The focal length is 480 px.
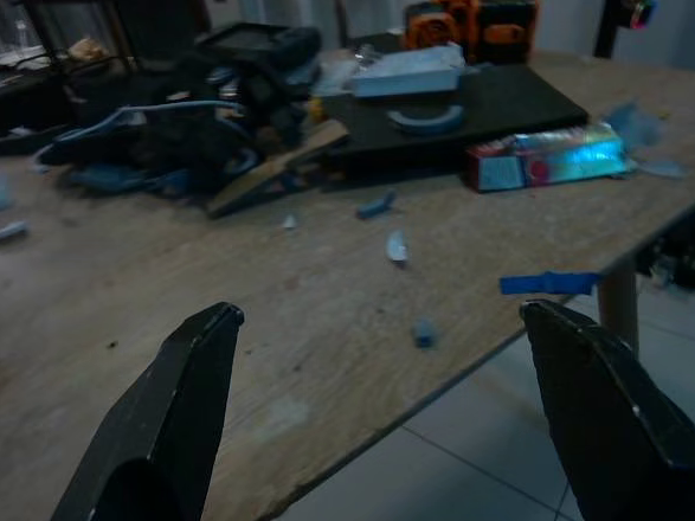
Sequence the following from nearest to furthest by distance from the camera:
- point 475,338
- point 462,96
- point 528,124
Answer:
1. point 475,338
2. point 528,124
3. point 462,96

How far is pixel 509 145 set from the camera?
417mm

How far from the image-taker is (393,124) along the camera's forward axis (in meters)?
0.467

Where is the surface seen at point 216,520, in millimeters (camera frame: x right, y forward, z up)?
(-62, 229, -122)

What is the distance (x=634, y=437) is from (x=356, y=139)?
16.03 inches

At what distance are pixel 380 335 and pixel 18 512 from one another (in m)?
0.210

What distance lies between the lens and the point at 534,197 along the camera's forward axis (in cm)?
39.5

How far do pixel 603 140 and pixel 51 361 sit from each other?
0.469 metres

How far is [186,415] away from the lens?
78 millimetres

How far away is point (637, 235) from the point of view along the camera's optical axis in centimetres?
34.5

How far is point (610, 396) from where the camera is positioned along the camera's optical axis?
77 millimetres

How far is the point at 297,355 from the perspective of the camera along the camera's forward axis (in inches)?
11.81

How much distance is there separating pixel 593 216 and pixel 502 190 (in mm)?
77

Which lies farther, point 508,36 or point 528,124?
point 508,36

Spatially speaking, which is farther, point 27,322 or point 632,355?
point 27,322

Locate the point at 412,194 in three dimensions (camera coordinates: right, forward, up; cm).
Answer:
(5.8, 42.7, 5.8)

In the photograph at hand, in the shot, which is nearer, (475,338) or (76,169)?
(475,338)

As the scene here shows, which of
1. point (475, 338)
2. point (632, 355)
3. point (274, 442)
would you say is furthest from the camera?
point (475, 338)

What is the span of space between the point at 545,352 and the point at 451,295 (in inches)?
8.69

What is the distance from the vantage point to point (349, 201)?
43.4cm

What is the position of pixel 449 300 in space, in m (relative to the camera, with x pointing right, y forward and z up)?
(0.066, 0.316, -0.026)

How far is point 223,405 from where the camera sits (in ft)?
0.311

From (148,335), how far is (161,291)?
4.7 centimetres
